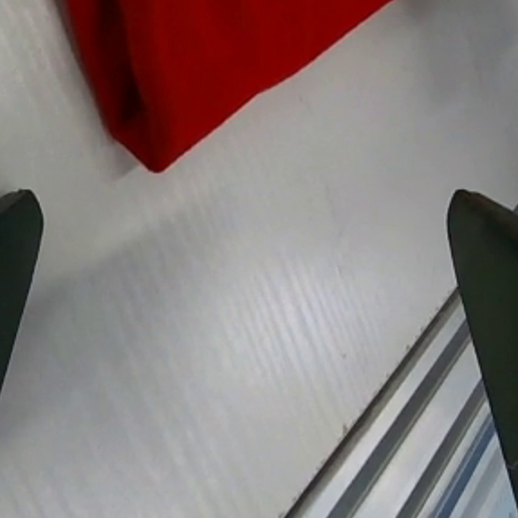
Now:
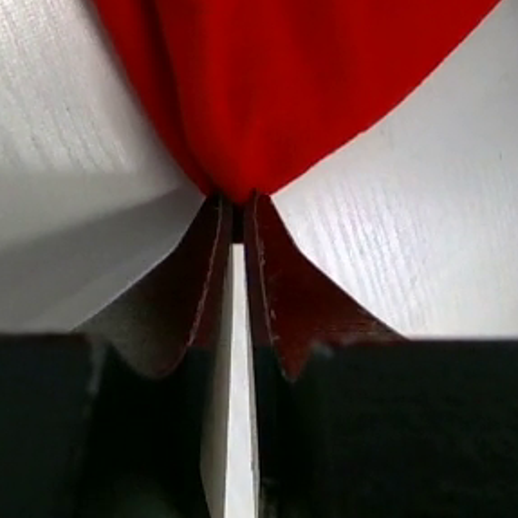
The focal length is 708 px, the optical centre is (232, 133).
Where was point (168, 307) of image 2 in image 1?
on the gripper
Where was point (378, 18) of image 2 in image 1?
[287, 2]
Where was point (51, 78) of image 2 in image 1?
[20, 26]
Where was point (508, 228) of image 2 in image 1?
[418, 201]
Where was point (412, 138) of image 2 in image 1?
[325, 111]
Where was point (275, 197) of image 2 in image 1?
[210, 148]
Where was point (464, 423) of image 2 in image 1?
on the gripper
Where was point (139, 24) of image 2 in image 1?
out of view
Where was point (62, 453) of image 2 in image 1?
on the gripper
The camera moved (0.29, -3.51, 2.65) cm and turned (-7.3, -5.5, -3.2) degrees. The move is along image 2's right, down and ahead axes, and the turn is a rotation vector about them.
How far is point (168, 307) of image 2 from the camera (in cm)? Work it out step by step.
Match in image 1: it moves with the camera, so can't triangulate
Depth by eye: about 8.7 cm
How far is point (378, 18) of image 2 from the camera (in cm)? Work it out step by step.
Match in image 1: (287, 2)
Lens distortion: small
Without the rotation = (287, 2) rotated by (7.3, 5.5, 3.2) degrees = (369, -91)
Parallax in y = -91 - 18 = -109 px
Pixels from centre = -91 - 133 = -224 px
Depth = (focal length * move down - pixels from centre * move ahead) / parallax = (708 * (-3.51) - (-224) * 2.65) / (-109) = (-2485.08 - (-593.6)) / (-109) = -1891.48 / (-109) = 17.4 cm
